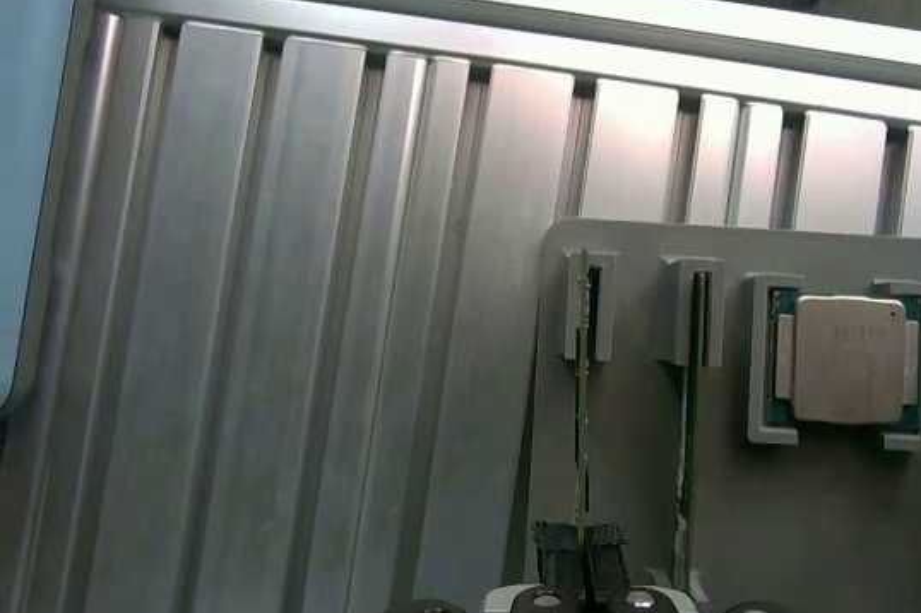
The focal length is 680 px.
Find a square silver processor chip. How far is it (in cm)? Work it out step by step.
Position in the image: (849, 336)
Opposite edges: (848, 297), (848, 423)
Size in pixels = 423 - 297 = 126 px
Actual size ≈ 4.3 cm
Distance = focal length · actual size / size in pixels = 680 · 4.3 / 126 = 23.2 cm
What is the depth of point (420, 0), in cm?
25.7
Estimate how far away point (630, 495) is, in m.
0.24
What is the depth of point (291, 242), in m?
0.25
